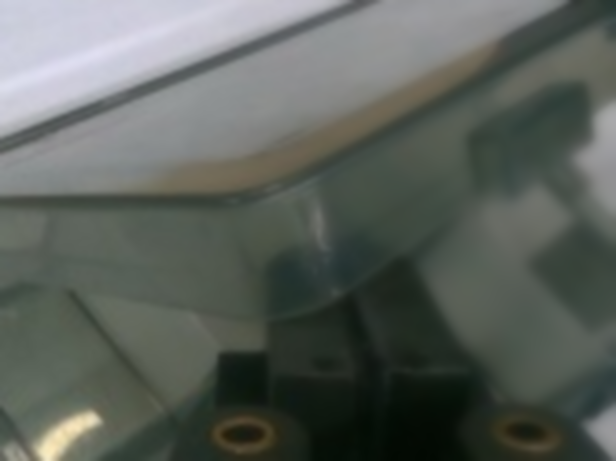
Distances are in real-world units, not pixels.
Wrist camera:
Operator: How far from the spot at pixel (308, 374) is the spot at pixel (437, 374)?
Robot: 1.2 cm
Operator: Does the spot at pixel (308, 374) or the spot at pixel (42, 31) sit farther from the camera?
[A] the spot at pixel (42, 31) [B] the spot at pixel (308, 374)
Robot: [A]
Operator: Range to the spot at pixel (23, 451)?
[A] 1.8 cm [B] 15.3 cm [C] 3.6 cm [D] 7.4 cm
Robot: [B]
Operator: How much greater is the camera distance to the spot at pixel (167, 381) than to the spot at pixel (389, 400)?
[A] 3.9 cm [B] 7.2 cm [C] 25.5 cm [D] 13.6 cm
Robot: [D]
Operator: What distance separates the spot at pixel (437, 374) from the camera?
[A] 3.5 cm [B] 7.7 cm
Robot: [B]
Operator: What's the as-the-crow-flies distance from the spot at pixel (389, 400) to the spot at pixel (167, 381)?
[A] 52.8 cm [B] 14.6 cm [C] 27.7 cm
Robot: [B]
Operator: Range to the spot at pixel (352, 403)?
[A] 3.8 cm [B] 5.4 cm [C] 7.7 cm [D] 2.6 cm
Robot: [C]
